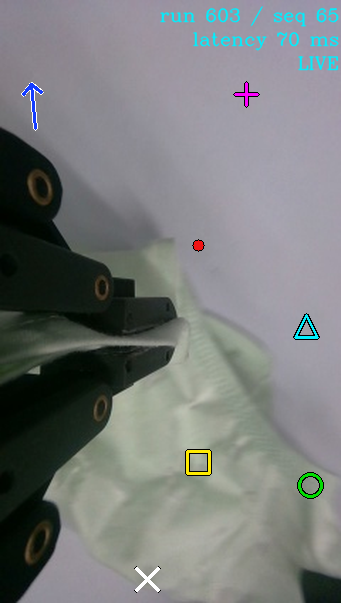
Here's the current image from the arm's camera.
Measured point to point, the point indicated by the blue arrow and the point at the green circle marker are 293 millimeters apart.
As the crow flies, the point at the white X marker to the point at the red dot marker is 200 millimeters.
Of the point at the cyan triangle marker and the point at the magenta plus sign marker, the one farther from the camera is the point at the cyan triangle marker.
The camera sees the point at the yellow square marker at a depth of 190 millimeters.
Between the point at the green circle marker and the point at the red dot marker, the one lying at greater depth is the point at the green circle marker.
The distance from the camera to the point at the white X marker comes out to 183 millimeters.
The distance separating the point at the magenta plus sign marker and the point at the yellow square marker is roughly 222 millimeters.
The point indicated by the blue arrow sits 133 millimeters from the camera.
